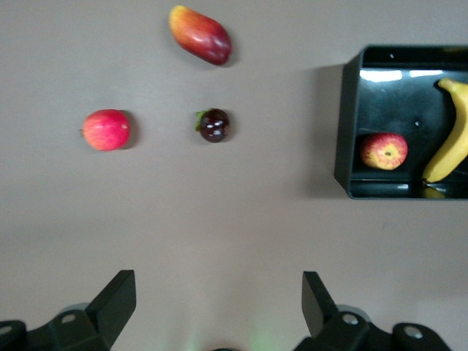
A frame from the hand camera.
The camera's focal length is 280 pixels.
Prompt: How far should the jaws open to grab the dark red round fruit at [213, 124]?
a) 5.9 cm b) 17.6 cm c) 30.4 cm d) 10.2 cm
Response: a

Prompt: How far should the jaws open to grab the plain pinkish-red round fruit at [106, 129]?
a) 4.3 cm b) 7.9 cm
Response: b

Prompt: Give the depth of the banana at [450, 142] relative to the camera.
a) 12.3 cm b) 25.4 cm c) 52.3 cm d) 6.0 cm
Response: c

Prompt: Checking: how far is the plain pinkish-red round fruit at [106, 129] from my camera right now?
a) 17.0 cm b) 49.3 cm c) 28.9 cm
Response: b

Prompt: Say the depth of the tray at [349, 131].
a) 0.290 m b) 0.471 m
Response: b

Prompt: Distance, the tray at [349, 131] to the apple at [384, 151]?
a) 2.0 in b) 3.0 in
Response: b

